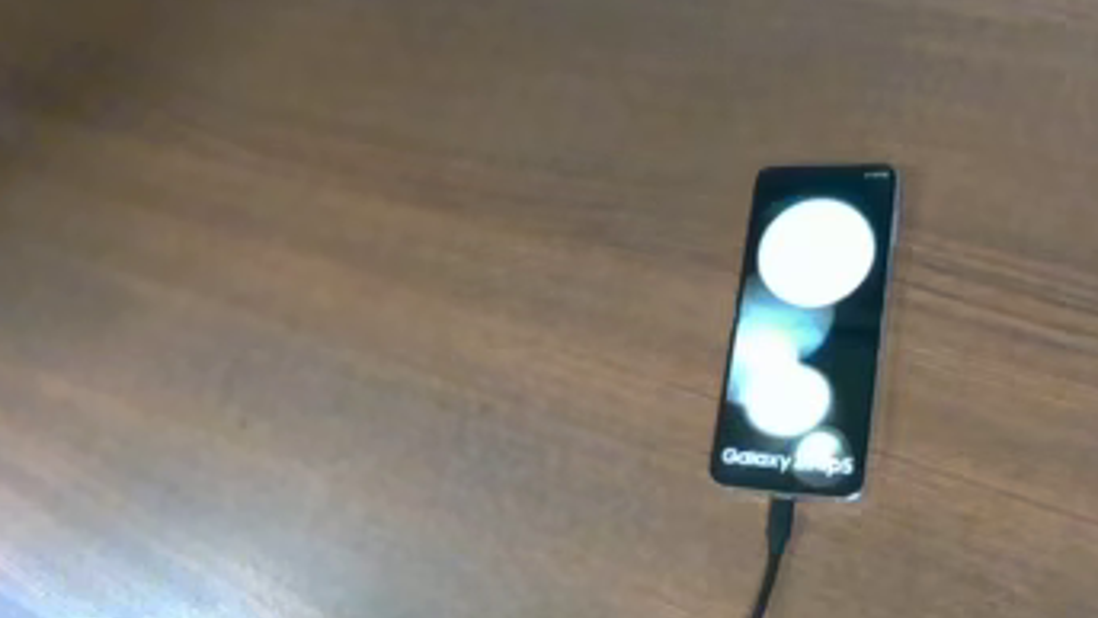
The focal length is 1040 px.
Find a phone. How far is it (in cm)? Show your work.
Position in the image: (824, 212)
Opposite edges: (735, 317), (881, 335)
Span in the image = √((881 − 735)² + (335 − 317)²) = 147 px
Real span ≈ 6.9 cm
Distance = focal length × real span / span in the image = 1040 × 6.9 / 147 = 48.8 cm
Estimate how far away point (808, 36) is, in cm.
56.1
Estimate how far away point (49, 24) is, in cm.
82.3
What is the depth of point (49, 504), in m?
0.610
